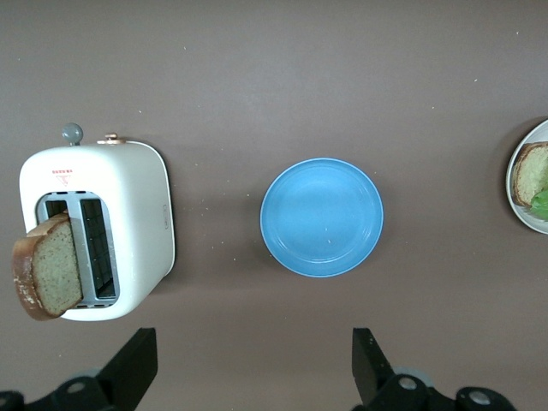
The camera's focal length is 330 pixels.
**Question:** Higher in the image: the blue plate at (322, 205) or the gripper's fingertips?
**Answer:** The blue plate at (322, 205).

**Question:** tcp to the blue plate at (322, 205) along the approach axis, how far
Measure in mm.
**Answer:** ~388 mm.

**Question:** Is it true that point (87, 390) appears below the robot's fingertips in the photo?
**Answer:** Yes.

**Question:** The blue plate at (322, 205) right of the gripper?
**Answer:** Yes.

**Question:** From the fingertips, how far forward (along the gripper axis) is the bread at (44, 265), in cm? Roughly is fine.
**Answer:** ~19 cm.

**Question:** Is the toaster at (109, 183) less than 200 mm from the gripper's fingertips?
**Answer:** No.

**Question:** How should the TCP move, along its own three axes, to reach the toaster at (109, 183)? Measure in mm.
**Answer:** 187 mm left, 72 mm up and 231 mm forward.

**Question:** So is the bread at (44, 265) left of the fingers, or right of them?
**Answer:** Left.

